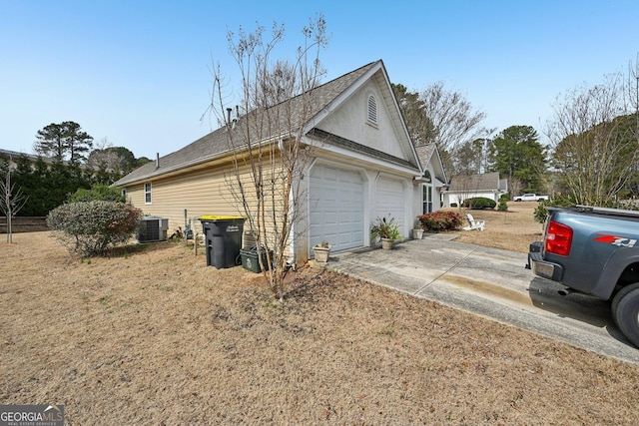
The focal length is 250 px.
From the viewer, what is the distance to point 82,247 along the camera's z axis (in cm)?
770

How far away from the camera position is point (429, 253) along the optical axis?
7.72 metres

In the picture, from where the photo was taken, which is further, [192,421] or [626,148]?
[626,148]

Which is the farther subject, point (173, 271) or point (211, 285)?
point (173, 271)

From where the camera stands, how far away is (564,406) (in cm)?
216

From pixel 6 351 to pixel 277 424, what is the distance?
3.46m

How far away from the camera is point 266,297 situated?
14.4 feet

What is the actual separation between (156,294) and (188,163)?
514cm

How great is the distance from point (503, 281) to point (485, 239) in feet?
21.3

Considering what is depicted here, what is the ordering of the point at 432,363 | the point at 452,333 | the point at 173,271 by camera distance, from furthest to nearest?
the point at 173,271
the point at 452,333
the point at 432,363

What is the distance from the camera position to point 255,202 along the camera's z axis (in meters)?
6.79

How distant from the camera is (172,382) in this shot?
95.9 inches

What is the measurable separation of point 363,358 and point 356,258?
4.06m

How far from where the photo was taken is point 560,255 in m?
3.36

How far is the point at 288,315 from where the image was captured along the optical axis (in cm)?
382

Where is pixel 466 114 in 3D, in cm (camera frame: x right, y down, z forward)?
(1304, -875, 2228)

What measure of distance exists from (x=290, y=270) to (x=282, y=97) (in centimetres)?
363

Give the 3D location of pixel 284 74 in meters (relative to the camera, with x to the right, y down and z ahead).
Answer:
(-0.62, -2.44, 4.43)

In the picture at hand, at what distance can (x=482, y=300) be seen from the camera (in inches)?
165

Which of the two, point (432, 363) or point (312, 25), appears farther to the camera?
point (312, 25)

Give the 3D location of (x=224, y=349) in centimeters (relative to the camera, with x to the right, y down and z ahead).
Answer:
(-114, 163, 300)

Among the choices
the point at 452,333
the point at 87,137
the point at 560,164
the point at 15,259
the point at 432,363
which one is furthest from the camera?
the point at 87,137

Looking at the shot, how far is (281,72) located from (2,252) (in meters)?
11.4
